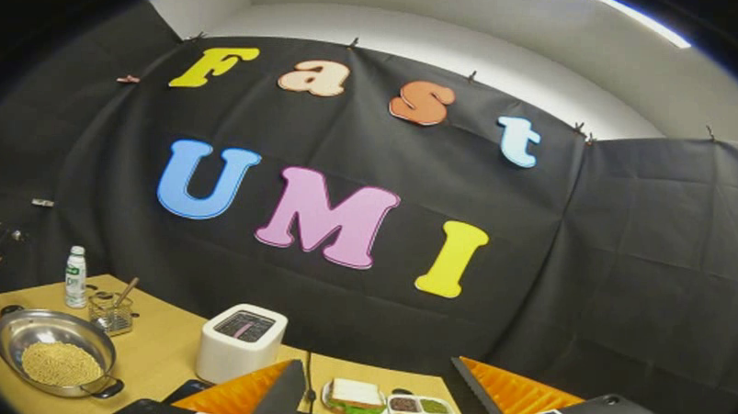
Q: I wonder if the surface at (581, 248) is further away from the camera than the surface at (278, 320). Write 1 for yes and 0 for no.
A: 1
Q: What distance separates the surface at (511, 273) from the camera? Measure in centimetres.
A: 82.9 centimetres
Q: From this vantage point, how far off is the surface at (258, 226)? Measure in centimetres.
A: 81.2 centimetres
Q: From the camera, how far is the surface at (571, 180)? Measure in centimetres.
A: 88.0 centimetres
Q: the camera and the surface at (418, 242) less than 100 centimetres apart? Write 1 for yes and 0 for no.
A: 1
